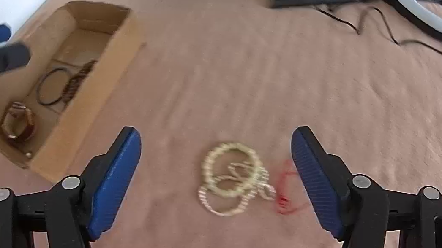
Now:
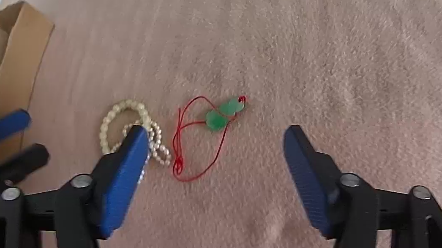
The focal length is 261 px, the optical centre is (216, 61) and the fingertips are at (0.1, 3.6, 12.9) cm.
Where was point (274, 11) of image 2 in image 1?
[356, 107]
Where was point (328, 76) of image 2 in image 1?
[383, 159]
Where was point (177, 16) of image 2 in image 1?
[286, 88]
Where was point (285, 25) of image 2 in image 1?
[363, 120]
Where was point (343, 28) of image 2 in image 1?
[396, 130]
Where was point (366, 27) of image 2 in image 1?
[409, 133]
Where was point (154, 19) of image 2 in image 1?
[264, 82]
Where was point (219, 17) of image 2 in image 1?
[319, 101]
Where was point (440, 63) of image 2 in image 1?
out of view
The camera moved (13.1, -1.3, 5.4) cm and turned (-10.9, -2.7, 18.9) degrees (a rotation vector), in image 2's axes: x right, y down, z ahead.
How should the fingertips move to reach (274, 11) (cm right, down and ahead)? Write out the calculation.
Same point in image 1: (356, 107)
Lens distortion: too large to triangulate
Estimated depth ≈ 21.1 cm
Right of the camera ≈ 4.9 cm
Down from the camera ≈ -4.2 cm
From the fingertips = (right, down, depth) − fingertips = (4.9, -4.2, 21.1) − (0.1, 3.6, 12.9) = (4.8, -7.8, 8.2) cm
Between the fingers? no
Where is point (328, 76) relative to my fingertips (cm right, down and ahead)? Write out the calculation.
Same point in image 1: (383, 159)
Lens distortion: too large to triangulate
Estimated depth ≈ 17.2 cm
Right of the camera ≈ 8.0 cm
Down from the camera ≈ 1.1 cm
From the fingertips = (right, down, depth) − fingertips = (8.0, 1.1, 17.2) − (0.1, 3.6, 12.9) = (7.9, -2.5, 4.3) cm
Between the fingers? no
